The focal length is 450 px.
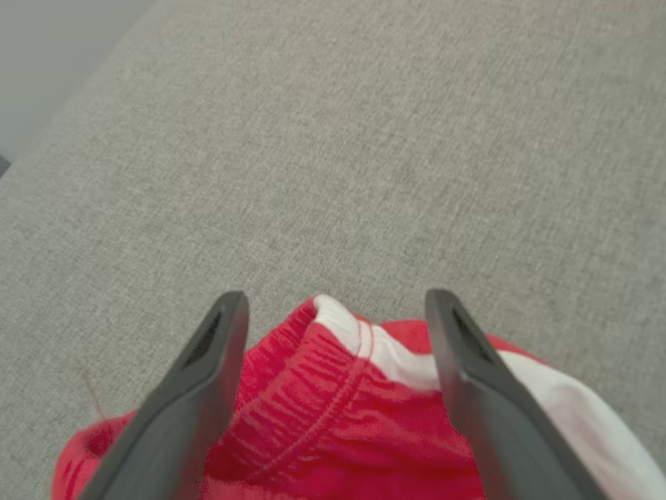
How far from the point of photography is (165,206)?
0.20 m

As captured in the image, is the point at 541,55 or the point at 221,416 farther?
the point at 541,55

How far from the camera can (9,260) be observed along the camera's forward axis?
21.1 cm

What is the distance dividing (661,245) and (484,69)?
97 mm

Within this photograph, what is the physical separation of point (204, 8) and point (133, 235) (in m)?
0.15

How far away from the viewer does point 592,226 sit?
5.83 inches

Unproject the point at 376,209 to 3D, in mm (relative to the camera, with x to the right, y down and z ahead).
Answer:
(16, -15, 169)

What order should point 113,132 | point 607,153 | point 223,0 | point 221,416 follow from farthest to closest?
point 223,0, point 113,132, point 607,153, point 221,416

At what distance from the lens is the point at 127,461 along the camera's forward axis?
6.4 cm

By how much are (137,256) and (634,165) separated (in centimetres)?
19.3

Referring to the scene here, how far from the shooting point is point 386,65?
0.660 ft

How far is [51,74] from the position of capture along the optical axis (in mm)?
529

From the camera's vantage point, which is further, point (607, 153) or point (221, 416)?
point (607, 153)

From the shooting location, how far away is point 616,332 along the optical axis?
134 millimetres

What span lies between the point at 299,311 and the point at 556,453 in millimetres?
82

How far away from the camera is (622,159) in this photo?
15.6cm

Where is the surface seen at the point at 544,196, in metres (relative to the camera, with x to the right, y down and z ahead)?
(0.074, -0.019, 0.156)

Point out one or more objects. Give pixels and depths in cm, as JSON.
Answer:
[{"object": "garment", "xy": [313, 415], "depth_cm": 11.0}]
